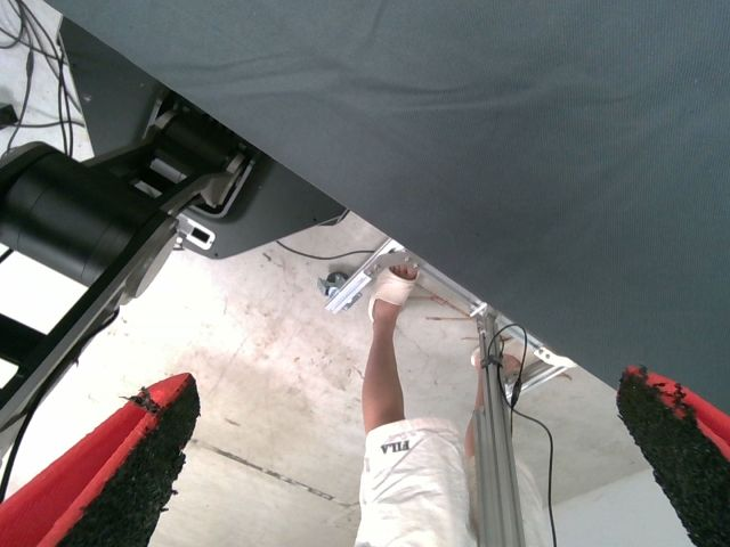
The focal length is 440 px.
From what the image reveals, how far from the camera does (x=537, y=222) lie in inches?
10.23

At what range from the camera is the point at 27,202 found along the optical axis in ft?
1.484

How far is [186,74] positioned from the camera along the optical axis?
227 millimetres

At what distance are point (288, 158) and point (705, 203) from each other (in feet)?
0.782

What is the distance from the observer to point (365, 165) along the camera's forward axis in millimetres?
250

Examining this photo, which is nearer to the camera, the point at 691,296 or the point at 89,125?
the point at 691,296

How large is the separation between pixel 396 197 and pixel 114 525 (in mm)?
215

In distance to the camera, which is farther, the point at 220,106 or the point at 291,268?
the point at 291,268

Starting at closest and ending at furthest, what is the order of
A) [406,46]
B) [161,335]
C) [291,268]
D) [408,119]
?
[406,46] < [408,119] < [291,268] < [161,335]

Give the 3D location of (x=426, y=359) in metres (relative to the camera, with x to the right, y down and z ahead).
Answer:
(0.182, 0.311, 1.476)

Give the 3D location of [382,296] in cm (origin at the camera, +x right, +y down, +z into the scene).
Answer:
(3.1, 8.4, 125.2)

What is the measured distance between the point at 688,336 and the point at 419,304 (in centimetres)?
106.0

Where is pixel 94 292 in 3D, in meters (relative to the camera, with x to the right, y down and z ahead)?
(-0.273, 0.025, 0.427)

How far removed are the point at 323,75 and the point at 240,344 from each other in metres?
1.374

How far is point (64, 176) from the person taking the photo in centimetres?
47.6

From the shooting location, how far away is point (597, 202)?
0.249 metres

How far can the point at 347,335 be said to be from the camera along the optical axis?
4.852 feet

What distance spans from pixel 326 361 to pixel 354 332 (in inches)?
6.44

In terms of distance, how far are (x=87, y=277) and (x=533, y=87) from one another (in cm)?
48.9

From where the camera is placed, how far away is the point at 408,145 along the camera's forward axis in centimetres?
24.1

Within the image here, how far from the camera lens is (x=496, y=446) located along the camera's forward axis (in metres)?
0.951

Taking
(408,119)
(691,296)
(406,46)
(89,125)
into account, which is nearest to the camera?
(406,46)
